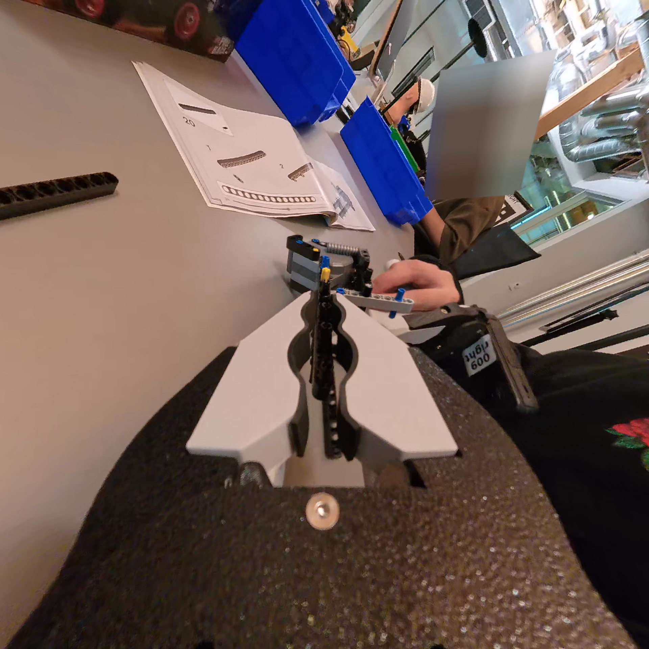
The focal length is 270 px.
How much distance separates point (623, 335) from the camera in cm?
65.9

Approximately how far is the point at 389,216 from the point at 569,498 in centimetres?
65.9

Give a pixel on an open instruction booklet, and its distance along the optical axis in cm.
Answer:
[253, 158], 27.4 cm

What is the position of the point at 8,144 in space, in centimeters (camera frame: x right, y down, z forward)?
(-13.8, -7.9, 11.9)

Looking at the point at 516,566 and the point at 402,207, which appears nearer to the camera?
the point at 516,566

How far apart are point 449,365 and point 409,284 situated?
10.3 cm

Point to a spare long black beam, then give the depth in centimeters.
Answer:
[59,191], 12.0 centimeters

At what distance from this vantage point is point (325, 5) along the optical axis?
8.922 ft

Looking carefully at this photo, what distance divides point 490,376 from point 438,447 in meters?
0.227

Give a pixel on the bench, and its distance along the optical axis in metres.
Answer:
(105, 316), 0.119 metres

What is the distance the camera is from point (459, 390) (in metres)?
0.080

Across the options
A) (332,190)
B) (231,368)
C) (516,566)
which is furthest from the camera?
(332,190)

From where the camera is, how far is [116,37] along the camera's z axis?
203mm

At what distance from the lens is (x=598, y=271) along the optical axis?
316.6 cm

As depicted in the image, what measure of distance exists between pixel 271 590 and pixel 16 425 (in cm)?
10.1

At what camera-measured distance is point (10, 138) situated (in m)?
0.121

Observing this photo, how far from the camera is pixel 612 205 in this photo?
11.405 ft

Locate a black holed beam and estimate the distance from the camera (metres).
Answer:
(325,351), 0.133 metres

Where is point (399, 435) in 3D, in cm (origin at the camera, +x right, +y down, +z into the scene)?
(1.9, 2.8, 6.8)

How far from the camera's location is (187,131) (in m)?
0.218

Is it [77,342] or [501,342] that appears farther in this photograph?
[501,342]
